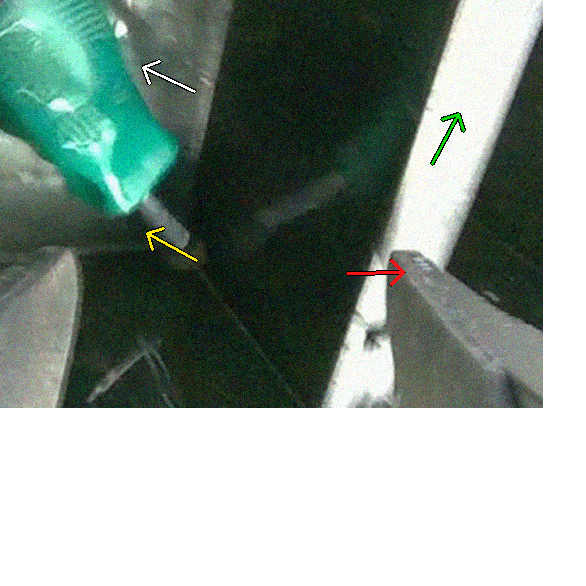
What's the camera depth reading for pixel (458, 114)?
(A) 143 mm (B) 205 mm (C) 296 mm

A

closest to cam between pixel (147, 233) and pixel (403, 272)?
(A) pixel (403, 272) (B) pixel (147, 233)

A

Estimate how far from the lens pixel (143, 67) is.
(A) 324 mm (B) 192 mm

B

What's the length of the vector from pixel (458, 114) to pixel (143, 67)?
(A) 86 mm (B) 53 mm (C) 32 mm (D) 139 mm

A

